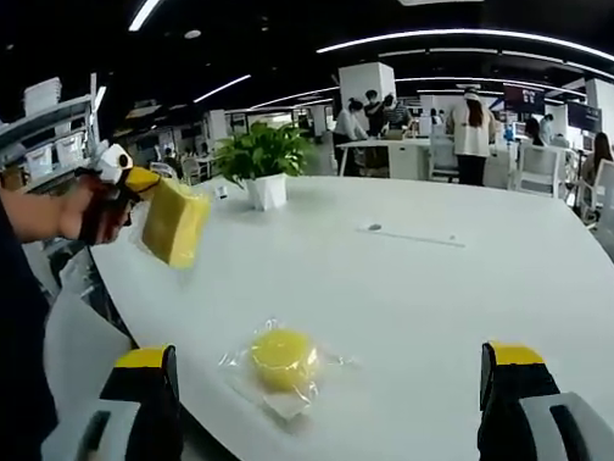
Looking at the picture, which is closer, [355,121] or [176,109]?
[355,121]

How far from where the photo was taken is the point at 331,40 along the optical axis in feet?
11.48

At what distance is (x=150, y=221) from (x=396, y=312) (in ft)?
1.19

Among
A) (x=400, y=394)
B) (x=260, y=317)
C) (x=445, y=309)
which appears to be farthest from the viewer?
(x=260, y=317)

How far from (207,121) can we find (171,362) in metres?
6.92

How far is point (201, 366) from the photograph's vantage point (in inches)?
12.28

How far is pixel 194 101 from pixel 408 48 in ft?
16.96

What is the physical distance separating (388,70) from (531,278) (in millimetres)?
6190

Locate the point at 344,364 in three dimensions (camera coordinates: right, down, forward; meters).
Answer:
(0.045, 0.171, 0.295)

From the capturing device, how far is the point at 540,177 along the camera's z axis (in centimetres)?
162.1

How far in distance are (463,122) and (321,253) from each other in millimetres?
2418

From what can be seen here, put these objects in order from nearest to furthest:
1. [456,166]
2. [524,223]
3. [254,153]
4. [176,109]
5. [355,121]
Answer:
[524,223] → [254,153] → [456,166] → [355,121] → [176,109]

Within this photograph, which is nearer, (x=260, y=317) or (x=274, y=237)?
(x=260, y=317)

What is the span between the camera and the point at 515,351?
0.07 metres

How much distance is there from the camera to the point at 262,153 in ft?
2.65

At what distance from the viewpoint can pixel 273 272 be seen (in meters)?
0.53

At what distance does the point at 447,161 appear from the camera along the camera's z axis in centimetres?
277.9

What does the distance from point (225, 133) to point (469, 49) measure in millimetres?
5843

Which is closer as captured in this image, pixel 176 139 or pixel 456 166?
pixel 456 166

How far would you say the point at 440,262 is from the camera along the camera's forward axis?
467 mm

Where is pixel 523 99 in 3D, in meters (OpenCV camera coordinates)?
(2.463, -1.568, 1.886)

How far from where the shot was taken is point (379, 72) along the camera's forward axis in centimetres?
472.4

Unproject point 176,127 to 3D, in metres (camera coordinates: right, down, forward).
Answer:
(-3.453, -2.661, 5.686)
